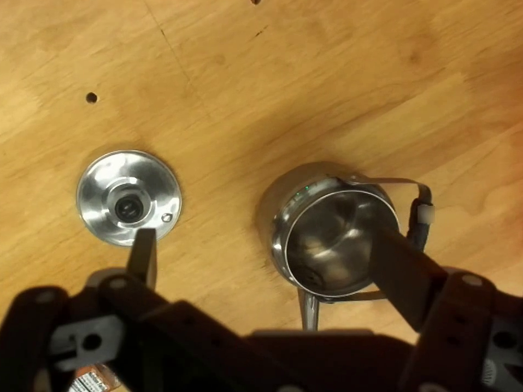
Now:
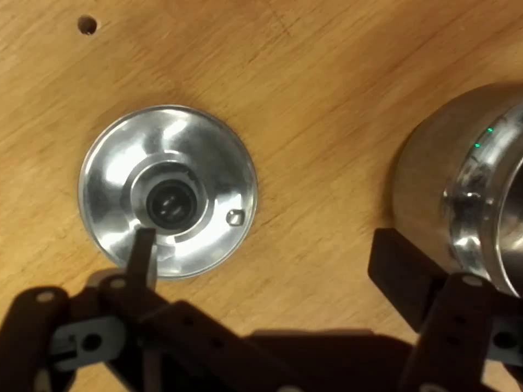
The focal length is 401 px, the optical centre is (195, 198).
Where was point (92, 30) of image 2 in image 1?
[94, 101]
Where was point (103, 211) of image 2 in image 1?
[89, 205]
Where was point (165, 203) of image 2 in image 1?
[125, 207]
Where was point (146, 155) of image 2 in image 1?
[119, 178]
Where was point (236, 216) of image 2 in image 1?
[167, 216]
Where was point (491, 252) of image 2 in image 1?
[283, 254]
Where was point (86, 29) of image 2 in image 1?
[90, 100]
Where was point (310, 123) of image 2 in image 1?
[217, 167]
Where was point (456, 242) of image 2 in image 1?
[274, 246]
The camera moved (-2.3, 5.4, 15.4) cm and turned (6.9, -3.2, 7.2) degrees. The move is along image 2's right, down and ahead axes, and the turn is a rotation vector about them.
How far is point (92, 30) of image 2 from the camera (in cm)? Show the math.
Match in image 1: (94, 101)
Lens distortion: small
Corrected for the turn = (94, 101) rotated by (-6.9, 3.2, -7.2) degrees = (111, 163)
Shift in y = 163 - 30 = 133 px
Pixels from centre = 163 - 198 = -35 px
Depth = (focal length * move down - pixels from centre * move ahead) / shift = (401 * 5.4 - (-35) * 15.4) / 133 = (2165.4 - (-539)) / 133 = 2704.4 / 133 = 20.3 cm
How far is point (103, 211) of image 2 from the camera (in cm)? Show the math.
Match in image 1: (89, 205)
Lens distortion: small
Corrected for the turn = (89, 205) rotated by (-6.9, 3.2, -7.2) degrees = (116, 265)
Shift in y = 265 - 211 = 54 px
Pixels from centre = 265 - 198 = 67 px
Depth = (focal length * move down - pixels from centre * move ahead) / shift = (401 * 5.4 - 67 * 15.4) / 54 = (2165.4 - 1031.8) / 54 = 1133.6 / 54 = 21.0 cm
